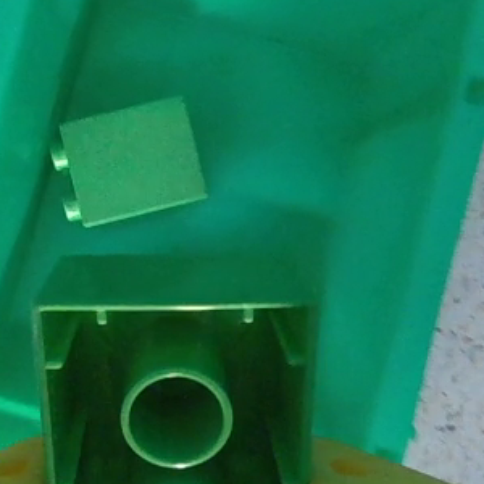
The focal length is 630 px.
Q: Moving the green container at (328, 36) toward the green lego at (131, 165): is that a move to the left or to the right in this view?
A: left
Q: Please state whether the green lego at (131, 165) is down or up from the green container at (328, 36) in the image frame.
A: down
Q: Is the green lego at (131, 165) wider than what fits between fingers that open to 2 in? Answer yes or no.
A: no
